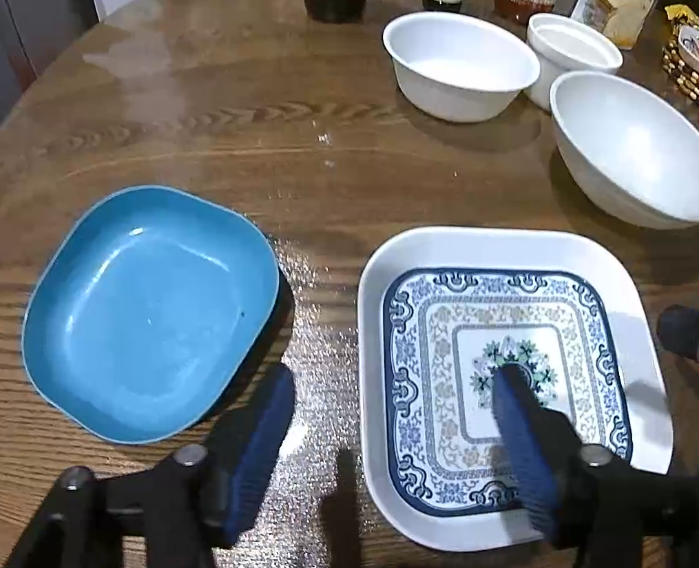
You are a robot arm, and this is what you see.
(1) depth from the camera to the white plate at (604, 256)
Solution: 20.2 centimeters
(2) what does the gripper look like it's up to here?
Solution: it seems to be handling or sorting dishes on a table.
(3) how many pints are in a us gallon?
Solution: 8 pints
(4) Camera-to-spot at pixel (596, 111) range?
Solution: 25.2 centimeters
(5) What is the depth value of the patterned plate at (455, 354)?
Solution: 19.3 centimeters
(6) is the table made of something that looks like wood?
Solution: yes, the tabletop has a brown wood grain look.
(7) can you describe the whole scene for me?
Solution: a two-fingered gripper is over a shiny brown wooden table with a blue dish on the left and a white square plate with a blue floral pattern on the right. a few white bowls sit toward the back right, with some other items partly visible along the top edge.
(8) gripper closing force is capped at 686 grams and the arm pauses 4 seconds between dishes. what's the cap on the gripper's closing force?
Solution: the closing force is capped at 686 grams.
